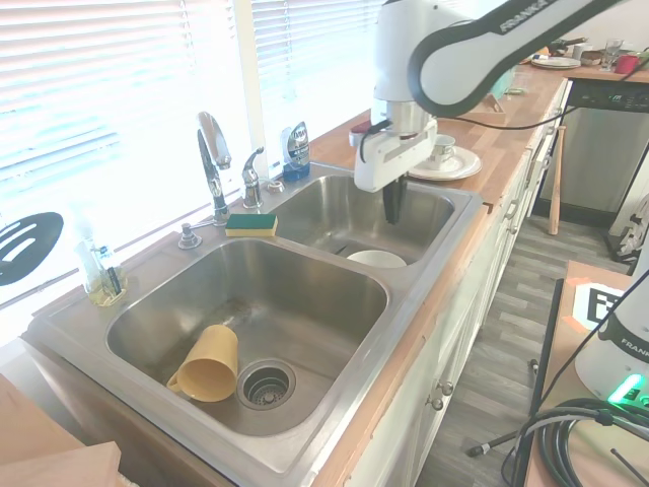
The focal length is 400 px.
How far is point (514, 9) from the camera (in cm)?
41.4
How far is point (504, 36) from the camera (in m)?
0.426
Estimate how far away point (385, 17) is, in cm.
53.9
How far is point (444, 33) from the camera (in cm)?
45.1
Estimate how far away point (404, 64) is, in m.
0.551
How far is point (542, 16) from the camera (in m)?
0.409
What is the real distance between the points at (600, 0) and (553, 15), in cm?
4.1
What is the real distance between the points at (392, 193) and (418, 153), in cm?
8.1
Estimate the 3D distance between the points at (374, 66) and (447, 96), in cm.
16.3
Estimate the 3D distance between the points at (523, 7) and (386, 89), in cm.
20.6
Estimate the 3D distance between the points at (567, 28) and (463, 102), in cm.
11.8
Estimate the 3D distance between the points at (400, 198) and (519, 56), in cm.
30.5
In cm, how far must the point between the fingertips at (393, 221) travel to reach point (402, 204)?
3.7
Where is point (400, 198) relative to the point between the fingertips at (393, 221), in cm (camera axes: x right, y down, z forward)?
0.5, -3.9, -3.3
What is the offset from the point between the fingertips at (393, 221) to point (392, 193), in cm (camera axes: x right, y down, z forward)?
-1.1, -4.6, -5.1
